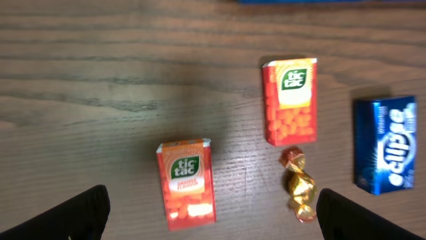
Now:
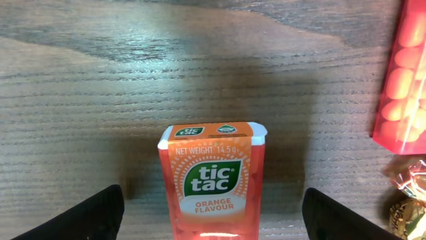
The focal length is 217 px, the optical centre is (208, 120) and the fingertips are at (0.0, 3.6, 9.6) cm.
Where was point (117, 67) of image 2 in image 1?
[133, 115]
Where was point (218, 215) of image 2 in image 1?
[190, 189]
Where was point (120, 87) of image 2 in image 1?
[134, 125]
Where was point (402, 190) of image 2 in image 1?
[288, 168]
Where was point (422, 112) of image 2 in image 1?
[283, 125]
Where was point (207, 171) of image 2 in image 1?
[182, 163]
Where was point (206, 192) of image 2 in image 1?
[183, 176]
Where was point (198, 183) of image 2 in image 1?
[178, 170]
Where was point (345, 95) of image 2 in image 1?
[249, 121]
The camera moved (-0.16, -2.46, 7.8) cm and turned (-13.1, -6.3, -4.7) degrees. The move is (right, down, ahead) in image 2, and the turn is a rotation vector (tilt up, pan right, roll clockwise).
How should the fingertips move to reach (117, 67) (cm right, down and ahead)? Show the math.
In image 1: (133, 115)
Lens distortion: small
With the camera's turn undone = (133, 115) rotated by (13.1, 6.3, 4.7) degrees = (160, 60)
Parallax in x = 160 - 117 = 43 px
Pixels from centre = 160 - 208 = -48 px
Depth = (focal length × move right - pixels from centre × move ahead) / parallax = (217 × (-0.16) - (-48) × 7.8) / 43 = (-34.72 - (-374.4)) / 43 = 339.68 / 43 = 7.9 cm
Right of the camera = (x - centre x) × depth / focal length = (117 - 208) × 7.9 / 217 = -3.3 cm
Down from the camera = (y - centre y) × depth / focal length = (67 - 120) × 7.9 / 217 = -1.9 cm
From the fingertips = (right, down, depth) - fingertips = (-3.3, -1.9, 7.9) - (0.0, 3.6, 9.6) = (-3.3, -5.5, -1.7) cm
Between the fingers? no
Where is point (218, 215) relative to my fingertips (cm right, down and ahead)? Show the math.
In image 1: (190, 189)
Lens distortion: small
With the camera's turn undone = (190, 189) rotated by (13.1, 6.3, 4.7) degrees = (211, 136)
Parallax in y = 136 - 215 = -79 px
Pixels from centre = 136 - 120 = 16 px
Depth = (focal length × move down - pixels from centre × move ahead) / parallax = (217 × (-2.46) - 16 × 7.8) / (-79) = (-533.82 - 124.8) / (-79) = -658.62 / (-79) = 8.3 cm
Right of the camera = (x - centre x) × depth / focal length = (218 - 208) × 8.3 / 217 = 0.4 cm
Down from the camera = (y - centre y) × depth / focal length = (215 - 120) × 8.3 / 217 = 3.6 cm
From the fingertips = (right, down, depth) - fingertips = (0.4, 3.6, 8.3) - (0.0, 3.6, 9.6) = (0.4, 0.0, -1.3) cm
Between the fingers? yes
